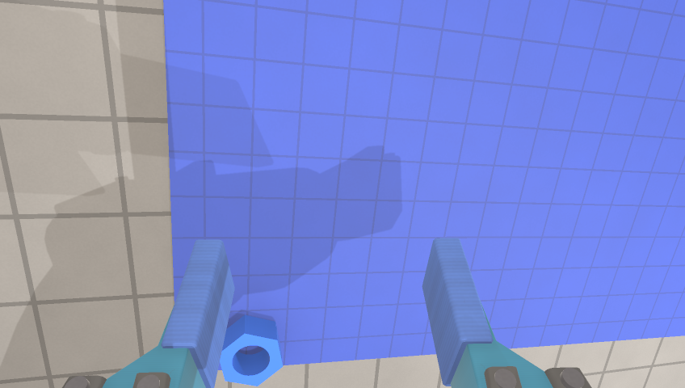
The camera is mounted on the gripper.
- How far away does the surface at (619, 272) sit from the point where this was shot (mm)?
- Roughly 229 millimetres.
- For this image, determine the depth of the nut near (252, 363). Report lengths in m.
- Roughly 0.189 metres.
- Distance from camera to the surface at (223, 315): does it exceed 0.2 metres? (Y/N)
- N.
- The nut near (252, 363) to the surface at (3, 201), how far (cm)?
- Looks like 11.9 centimetres.
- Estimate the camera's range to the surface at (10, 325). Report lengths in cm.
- Somewhere near 16.6 centimetres.
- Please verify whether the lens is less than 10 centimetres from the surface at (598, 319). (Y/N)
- N.
